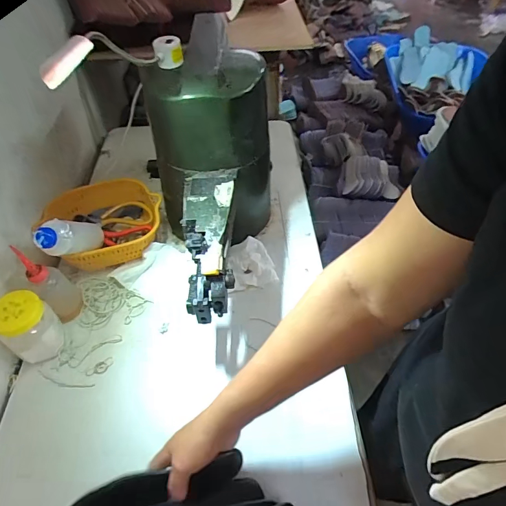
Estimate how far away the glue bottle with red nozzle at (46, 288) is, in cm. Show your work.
Opposite edges: (10, 245), (77, 316)
Actual span ≈ 16.1 cm
Span in the image = sqrt((77 - 10)^2 + (316 - 245)^2) = 98 px
Focal length ≈ 370 px
Depth = focal length * actual span / span in the image = 370 * 16.1 / 98 = 60.8 cm
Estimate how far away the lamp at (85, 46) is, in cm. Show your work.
Opposite edges: (40, 67), (181, 43)
Actual span ≈ 17.1 cm
Span in the image = sqrt((181 - 40)^2 + (67 - 43)^2) = 143 px
Depth = focal length * actual span / span in the image = 370 * 17.1 / 143 = 44.2 cm
